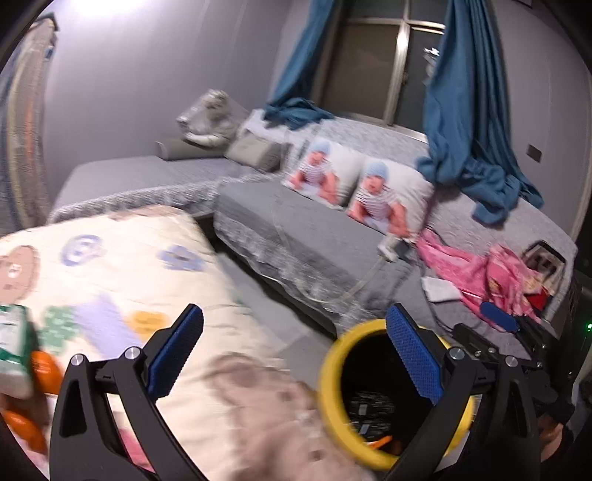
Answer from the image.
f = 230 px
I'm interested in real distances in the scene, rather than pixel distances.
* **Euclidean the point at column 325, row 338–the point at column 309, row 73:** 197 centimetres.
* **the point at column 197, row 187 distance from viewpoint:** 110 centimetres.
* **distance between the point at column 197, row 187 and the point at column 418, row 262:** 111 centimetres.
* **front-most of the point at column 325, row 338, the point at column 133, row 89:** The point at column 325, row 338.
